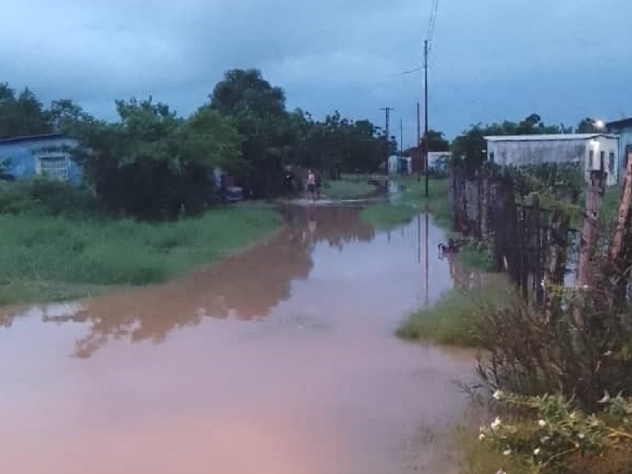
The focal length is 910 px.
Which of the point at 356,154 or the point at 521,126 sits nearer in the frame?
the point at 521,126

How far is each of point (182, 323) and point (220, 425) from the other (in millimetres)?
4590

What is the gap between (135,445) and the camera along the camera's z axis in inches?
274

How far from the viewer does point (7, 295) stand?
43.0 feet

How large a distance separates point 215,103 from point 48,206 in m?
28.6

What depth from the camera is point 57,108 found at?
4716 centimetres

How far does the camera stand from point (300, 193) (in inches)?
1671

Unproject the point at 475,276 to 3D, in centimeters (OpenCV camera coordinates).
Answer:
(243, 60, 1381)

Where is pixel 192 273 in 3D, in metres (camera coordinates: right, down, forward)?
(-2.15, 0.64, 15.97)

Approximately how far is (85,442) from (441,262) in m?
10.5

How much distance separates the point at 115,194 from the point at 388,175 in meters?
45.9

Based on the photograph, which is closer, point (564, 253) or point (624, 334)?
point (624, 334)

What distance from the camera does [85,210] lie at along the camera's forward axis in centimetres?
2355

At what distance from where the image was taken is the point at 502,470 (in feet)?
17.5

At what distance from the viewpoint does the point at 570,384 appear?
222 inches

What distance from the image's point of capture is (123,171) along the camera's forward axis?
921 inches

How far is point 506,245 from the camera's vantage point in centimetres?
1217

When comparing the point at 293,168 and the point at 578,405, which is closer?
the point at 578,405

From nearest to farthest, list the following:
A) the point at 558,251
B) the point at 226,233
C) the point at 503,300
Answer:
the point at 558,251
the point at 503,300
the point at 226,233

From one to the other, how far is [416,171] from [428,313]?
5385 centimetres

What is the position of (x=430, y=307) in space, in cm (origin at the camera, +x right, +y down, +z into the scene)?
(139, 85, 1101)

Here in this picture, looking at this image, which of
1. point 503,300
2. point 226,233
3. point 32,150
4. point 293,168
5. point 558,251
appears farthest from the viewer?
point 293,168

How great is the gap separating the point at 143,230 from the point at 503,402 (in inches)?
607
